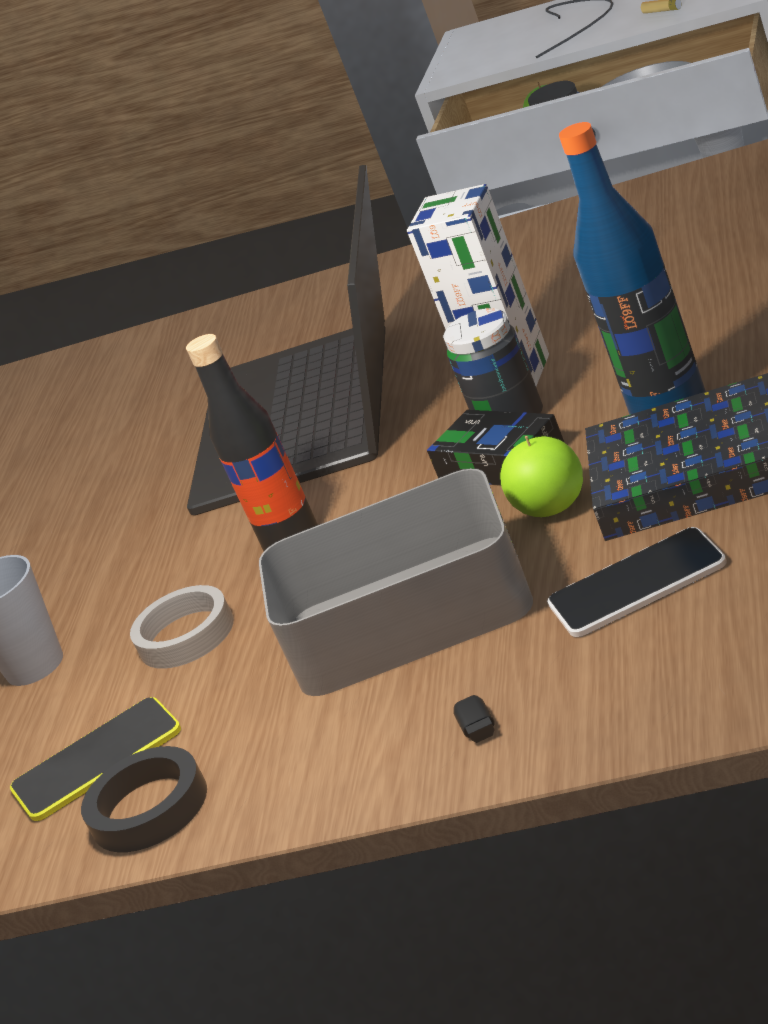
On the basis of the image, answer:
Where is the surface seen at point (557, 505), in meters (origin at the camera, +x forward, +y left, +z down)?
(1.905, -0.158, -0.006)

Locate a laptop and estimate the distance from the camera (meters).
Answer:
(317,384), 2.318 meters

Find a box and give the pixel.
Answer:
[487, 440]

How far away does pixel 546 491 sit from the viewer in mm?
1894

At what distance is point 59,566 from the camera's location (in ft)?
7.233

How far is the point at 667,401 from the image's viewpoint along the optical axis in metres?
1.972

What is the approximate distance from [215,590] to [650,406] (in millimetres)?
447

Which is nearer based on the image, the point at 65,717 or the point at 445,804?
the point at 445,804

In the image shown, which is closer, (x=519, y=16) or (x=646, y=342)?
(x=646, y=342)

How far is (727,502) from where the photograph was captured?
184.1 cm

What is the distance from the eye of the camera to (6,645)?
6.531 ft

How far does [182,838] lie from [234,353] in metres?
0.906

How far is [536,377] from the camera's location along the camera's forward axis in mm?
2161

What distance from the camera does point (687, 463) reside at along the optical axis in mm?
1856

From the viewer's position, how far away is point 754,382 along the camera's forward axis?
193.3 cm

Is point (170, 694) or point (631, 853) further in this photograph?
point (631, 853)

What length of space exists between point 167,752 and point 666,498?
48.7 cm

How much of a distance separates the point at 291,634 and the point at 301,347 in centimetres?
69.3

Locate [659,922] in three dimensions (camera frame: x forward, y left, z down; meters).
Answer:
(2.620, -0.344, 0.513)
